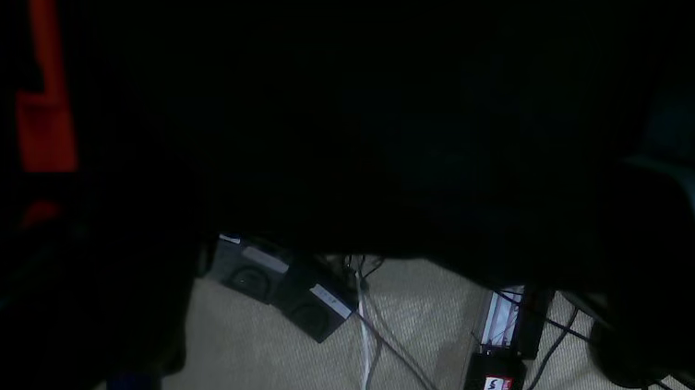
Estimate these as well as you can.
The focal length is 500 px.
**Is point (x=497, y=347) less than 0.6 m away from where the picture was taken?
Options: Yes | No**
No

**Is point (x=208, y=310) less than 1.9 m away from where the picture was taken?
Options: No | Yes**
Yes

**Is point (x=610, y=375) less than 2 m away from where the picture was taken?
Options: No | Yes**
Yes

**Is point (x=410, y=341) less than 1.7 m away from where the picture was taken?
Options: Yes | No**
Yes

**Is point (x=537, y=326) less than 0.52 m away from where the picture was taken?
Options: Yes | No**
No

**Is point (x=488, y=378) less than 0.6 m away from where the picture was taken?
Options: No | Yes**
No

